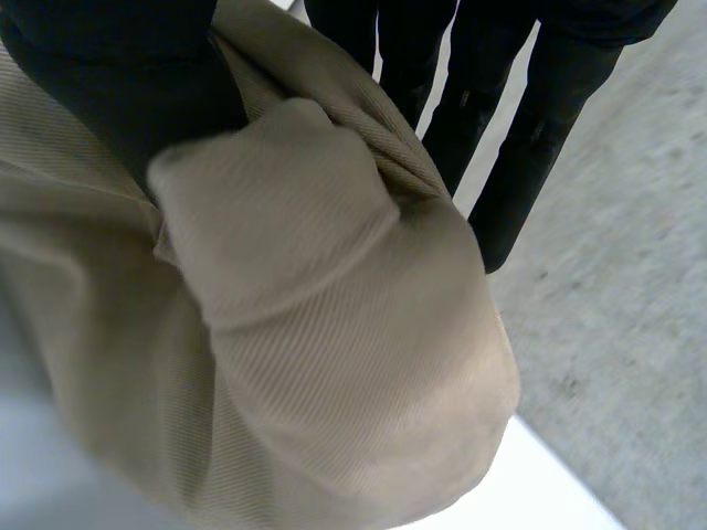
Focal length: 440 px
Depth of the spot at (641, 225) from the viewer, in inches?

20 in

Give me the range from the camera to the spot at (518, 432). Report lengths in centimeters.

48 cm

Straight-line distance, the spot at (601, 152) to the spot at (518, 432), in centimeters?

36 cm

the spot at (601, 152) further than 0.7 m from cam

no

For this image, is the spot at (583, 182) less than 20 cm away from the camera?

no

